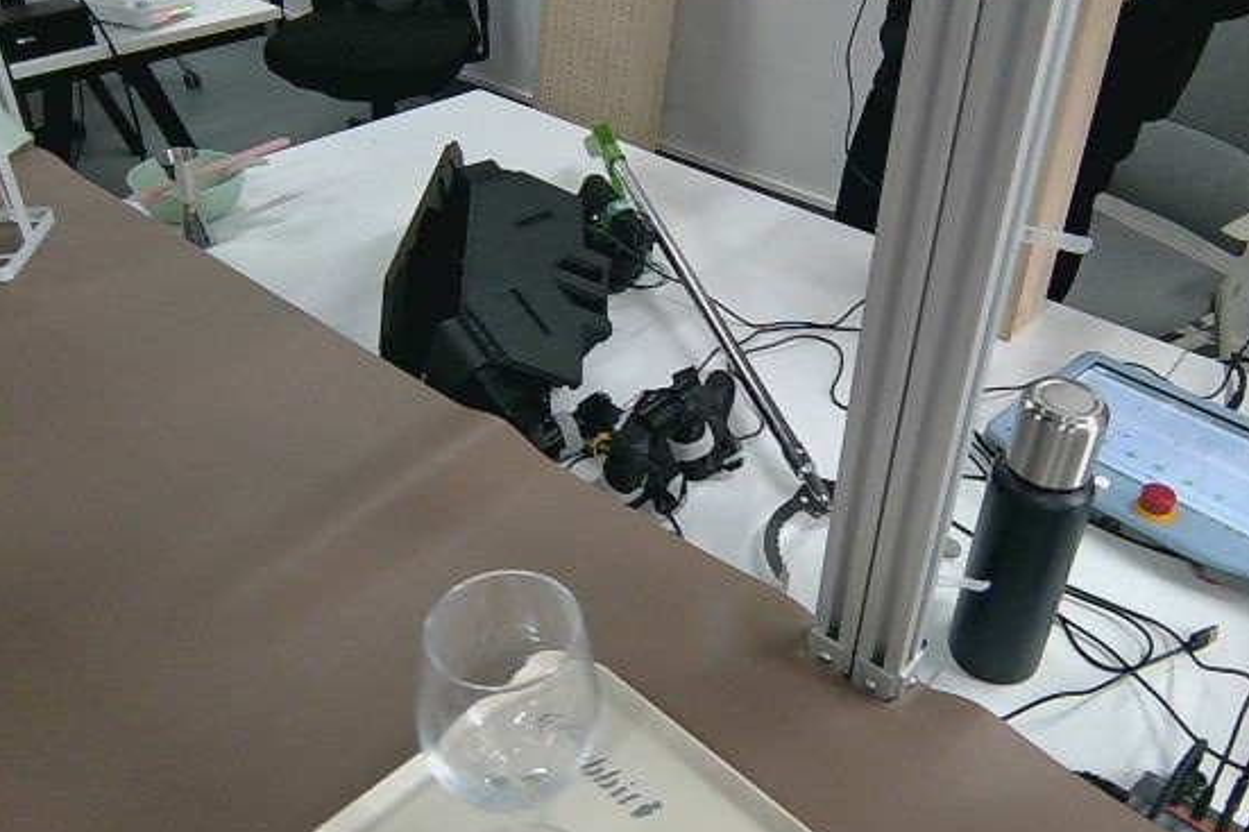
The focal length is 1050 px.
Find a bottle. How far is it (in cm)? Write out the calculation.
Location: (1041, 481)
Opposite edges: (980, 517), (1077, 543)
Apparent span = √((1077 - 980)² + (543 - 517)²) = 100 px
Real span ≈ 6.5 cm
Distance from the camera = focal length · real span / apparent span = 1050 · 6.5 / 100 = 68.2 cm
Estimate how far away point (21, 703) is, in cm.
61.2
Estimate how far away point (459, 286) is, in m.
0.95
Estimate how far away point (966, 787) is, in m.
0.60
